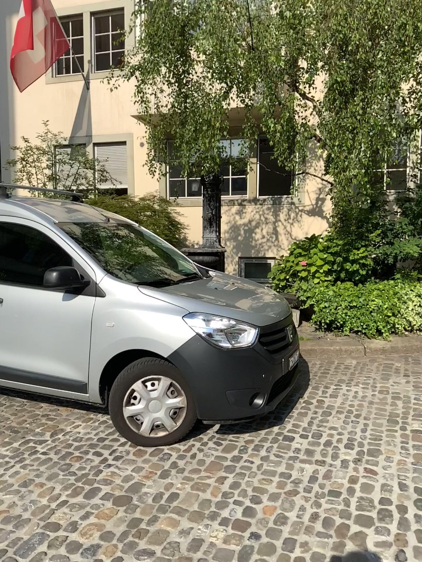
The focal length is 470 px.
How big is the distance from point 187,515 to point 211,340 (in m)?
1.00

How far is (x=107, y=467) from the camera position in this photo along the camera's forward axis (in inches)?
112

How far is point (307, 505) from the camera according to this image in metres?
2.46

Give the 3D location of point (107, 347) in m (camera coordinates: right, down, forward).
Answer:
(-0.71, 0.46, 3.17)

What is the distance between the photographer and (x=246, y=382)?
3.01 metres

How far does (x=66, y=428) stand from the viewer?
3406mm

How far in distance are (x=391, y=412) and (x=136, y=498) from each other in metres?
2.12

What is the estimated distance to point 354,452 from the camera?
3020 millimetres

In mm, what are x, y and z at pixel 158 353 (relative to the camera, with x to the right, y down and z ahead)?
(-352, 487, 3064)

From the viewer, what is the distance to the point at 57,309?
11.0 ft

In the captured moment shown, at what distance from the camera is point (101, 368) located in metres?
3.17

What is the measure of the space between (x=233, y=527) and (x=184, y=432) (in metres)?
0.96

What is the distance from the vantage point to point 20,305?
3.46 meters

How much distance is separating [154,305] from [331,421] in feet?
5.24

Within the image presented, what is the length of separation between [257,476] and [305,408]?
3.51 ft

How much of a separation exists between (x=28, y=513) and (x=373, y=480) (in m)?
1.90

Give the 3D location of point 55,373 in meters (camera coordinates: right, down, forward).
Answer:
(-1.15, 0.69, 3.43)

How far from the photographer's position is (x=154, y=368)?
309cm
